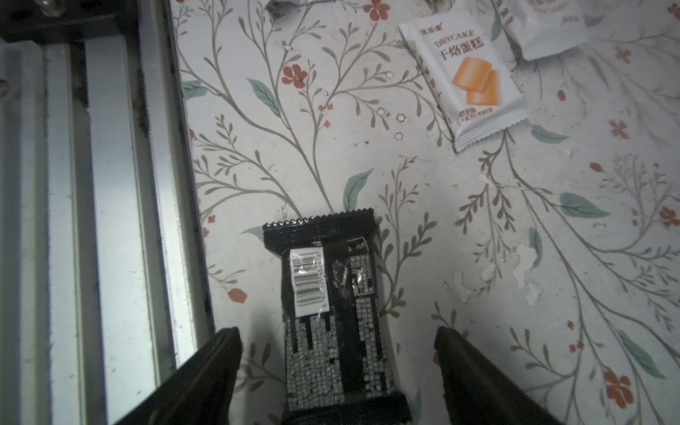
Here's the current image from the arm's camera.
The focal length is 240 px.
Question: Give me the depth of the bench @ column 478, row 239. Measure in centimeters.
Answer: 13.4cm.

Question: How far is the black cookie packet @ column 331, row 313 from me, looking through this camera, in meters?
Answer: 0.107m.

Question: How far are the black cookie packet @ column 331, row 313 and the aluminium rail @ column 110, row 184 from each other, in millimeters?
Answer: 129mm.

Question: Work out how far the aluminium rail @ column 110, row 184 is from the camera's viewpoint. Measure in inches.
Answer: 4.9in.

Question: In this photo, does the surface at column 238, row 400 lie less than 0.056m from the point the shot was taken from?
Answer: Nope.

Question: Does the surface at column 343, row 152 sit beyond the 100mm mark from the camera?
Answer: Yep.

